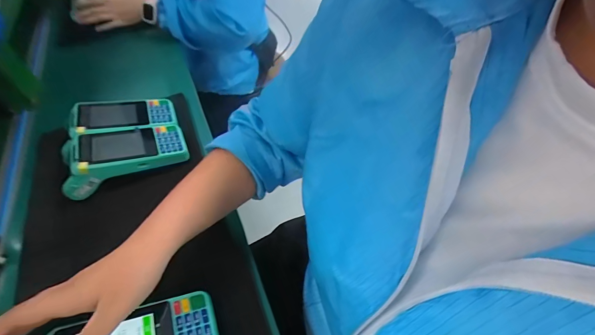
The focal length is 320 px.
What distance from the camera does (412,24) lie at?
191 millimetres

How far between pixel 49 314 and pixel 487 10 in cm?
36.6

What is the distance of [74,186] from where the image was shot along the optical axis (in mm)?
440

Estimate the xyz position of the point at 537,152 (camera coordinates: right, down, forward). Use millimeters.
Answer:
(109, -7, 147)

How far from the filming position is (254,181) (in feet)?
1.295

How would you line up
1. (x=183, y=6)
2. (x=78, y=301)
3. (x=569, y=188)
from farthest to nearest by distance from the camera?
(x=183, y=6) → (x=78, y=301) → (x=569, y=188)

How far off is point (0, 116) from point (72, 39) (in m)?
0.381

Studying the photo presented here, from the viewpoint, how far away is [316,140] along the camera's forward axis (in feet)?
0.908

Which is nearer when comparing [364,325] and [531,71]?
[531,71]

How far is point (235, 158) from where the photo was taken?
1.206ft

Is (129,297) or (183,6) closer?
(129,297)

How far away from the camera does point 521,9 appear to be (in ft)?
0.481

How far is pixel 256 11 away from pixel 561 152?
0.929m

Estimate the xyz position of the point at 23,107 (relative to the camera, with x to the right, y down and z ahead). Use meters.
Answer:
(-0.551, -0.120, 0.637)

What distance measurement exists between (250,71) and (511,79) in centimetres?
94.9

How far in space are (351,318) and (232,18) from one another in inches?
31.42

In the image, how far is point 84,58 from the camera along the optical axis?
0.998 metres

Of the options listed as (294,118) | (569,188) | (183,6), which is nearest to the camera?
(569,188)

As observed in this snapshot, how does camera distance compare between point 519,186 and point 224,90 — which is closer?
point 519,186

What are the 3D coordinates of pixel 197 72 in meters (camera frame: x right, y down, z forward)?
(-0.370, -0.350, 1.174)

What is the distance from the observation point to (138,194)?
516 mm

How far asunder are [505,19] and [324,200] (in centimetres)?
17.5

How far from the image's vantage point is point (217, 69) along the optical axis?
1.058m
